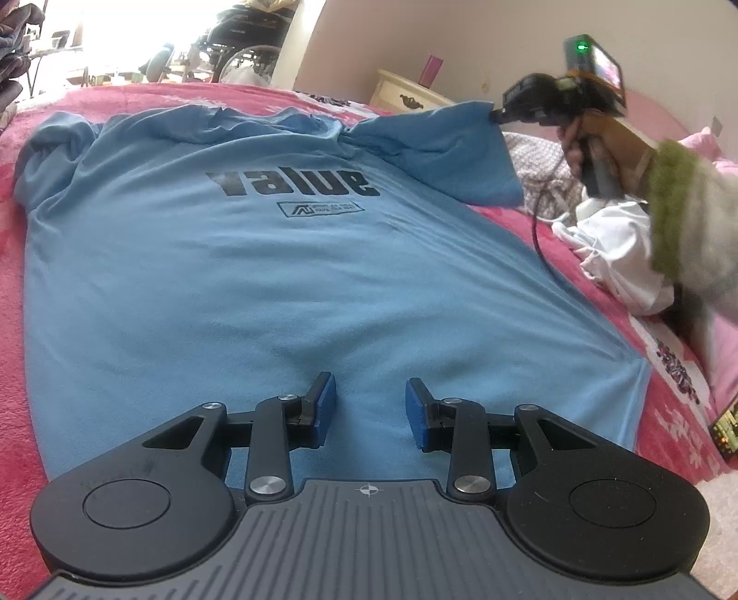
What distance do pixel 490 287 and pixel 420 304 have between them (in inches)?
3.54

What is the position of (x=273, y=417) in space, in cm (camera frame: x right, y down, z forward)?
(-2.7, 3.1, 9.0)

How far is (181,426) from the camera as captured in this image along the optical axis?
0.079 metres

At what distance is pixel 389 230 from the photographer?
0.924ft

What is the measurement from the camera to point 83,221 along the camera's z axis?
163 mm

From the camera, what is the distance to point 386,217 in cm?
30.0

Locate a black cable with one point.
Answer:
[535, 228]

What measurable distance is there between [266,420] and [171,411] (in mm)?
59

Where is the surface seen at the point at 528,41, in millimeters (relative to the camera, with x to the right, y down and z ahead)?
(748, -1245, 1159)

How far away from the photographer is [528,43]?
1.163m

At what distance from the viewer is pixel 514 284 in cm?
30.8

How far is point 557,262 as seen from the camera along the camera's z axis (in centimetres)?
42.7

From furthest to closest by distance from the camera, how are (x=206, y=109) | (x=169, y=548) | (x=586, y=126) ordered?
(x=206, y=109) > (x=586, y=126) > (x=169, y=548)

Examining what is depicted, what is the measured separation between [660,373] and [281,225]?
1.581 ft

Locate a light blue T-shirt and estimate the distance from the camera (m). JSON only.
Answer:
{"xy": [240, 277], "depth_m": 0.184}

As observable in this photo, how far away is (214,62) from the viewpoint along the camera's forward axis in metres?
1.412

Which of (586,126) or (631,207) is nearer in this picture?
(586,126)

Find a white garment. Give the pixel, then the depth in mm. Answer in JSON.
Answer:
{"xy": [614, 249], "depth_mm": 450}

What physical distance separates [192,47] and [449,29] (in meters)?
1.386

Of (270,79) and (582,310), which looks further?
(270,79)

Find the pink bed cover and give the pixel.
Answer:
(14, 323)
